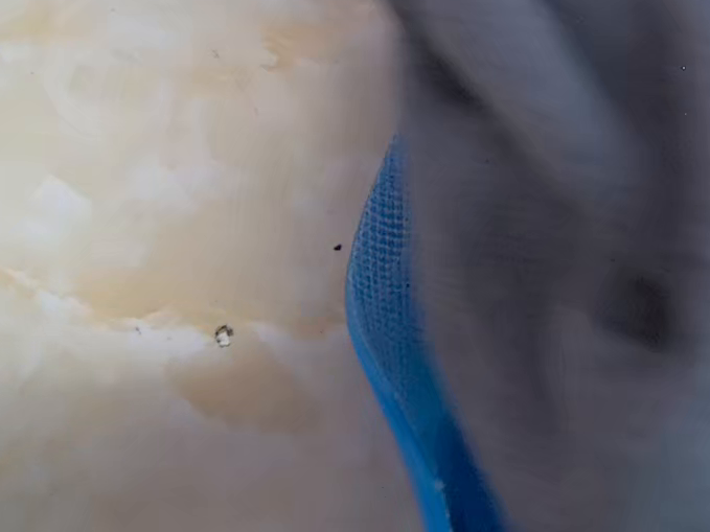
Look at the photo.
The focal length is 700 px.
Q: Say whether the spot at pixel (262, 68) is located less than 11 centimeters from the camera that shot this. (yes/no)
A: No.
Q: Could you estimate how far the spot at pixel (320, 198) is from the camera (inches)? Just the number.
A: 6
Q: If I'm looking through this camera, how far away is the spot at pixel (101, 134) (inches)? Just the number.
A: 6
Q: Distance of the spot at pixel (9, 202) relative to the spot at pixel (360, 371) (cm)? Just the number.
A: 7
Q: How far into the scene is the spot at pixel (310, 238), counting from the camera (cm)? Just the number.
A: 15
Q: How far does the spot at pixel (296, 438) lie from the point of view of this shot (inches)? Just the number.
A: 5
